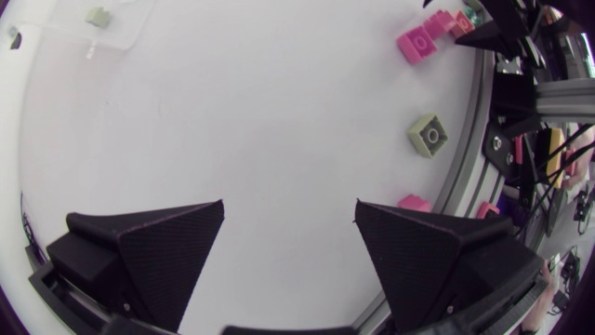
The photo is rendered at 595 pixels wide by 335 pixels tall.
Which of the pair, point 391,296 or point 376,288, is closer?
point 391,296

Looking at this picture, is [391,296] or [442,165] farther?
[442,165]

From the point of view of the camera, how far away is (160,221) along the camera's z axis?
0.05 m

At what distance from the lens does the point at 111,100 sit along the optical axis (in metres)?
0.18

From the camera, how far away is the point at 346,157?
189 mm

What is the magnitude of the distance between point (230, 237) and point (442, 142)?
0.23 m

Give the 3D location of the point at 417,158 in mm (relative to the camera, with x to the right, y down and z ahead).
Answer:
(133, 7, 189)

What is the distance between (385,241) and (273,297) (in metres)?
0.19

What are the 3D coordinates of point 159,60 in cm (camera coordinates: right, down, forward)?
(-13.9, -9.9, 18.0)

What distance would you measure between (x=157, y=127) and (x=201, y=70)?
7.5 cm

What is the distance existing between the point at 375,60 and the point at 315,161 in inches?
4.55

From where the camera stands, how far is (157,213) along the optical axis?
0.06 metres

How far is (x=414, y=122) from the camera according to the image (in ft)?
0.61

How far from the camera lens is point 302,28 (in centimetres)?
17.7

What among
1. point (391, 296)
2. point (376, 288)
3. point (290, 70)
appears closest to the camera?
point (391, 296)

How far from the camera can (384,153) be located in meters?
0.19

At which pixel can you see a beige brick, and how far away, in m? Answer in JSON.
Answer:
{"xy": [429, 135], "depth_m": 0.173}

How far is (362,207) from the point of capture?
0.327 ft
